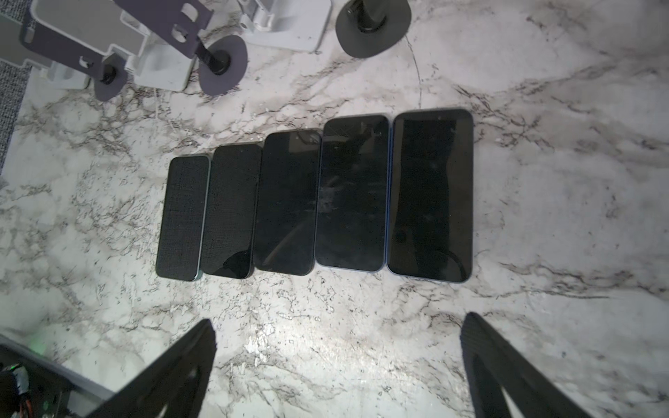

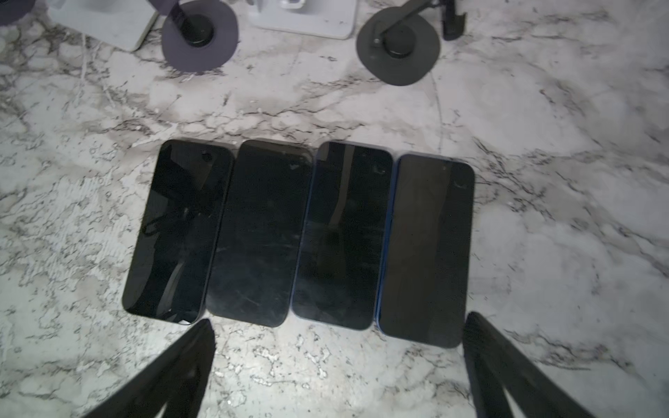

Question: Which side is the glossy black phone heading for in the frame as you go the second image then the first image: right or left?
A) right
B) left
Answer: A

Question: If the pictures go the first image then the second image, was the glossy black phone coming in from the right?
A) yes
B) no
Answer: A

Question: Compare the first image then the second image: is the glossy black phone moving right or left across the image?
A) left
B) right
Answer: A

